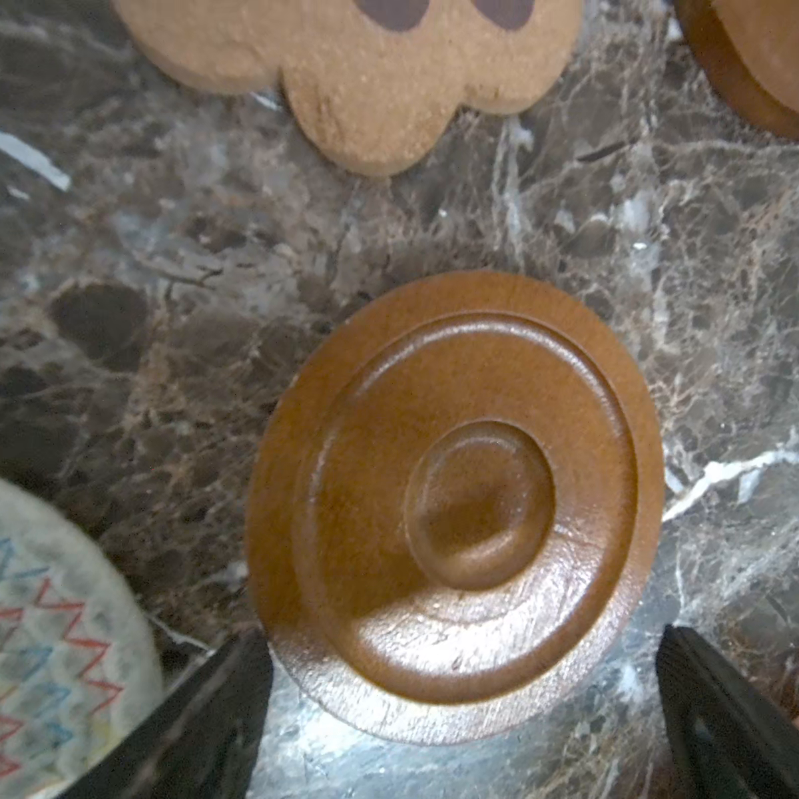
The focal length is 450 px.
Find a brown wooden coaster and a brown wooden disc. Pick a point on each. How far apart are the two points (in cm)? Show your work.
Brown wooden coaster: at (375, 64), depth ≈ 9.7 cm
Brown wooden disc: at (455, 514), depth ≈ 11.3 cm
Difference in the image plane ≈ 9.7 cm
Depth difference = 11.3 - 9.7 = 1.6 cm
Straight-line distance = sqrt(difference in the image plane^2 + depth difference^2) = sqrt(9.7^2 + 1.6^2) = 9.8 cm
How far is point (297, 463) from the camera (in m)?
0.09
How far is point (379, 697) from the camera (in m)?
0.10
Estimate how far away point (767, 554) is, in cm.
16.2
